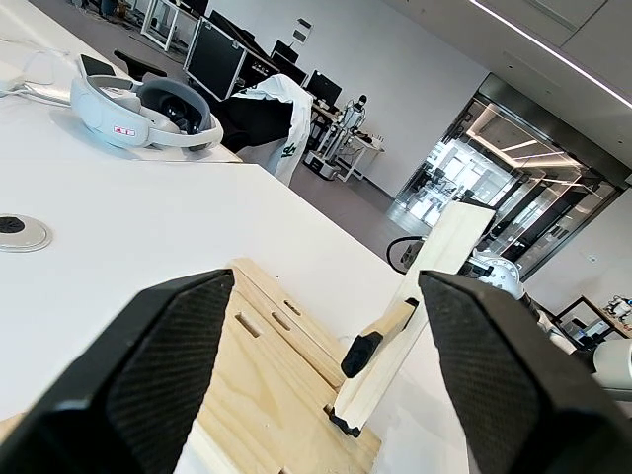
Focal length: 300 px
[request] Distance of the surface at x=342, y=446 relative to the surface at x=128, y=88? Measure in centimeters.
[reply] ~76.4 centimeters
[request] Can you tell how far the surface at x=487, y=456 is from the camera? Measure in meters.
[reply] ~0.062 meters
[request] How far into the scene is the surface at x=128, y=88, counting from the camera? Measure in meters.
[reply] ~0.627 meters
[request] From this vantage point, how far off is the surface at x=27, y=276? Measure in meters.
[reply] ~0.271 meters
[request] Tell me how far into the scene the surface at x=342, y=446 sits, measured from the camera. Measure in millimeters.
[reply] ~280 millimeters
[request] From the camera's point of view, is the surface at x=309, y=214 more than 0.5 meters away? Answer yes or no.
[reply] yes
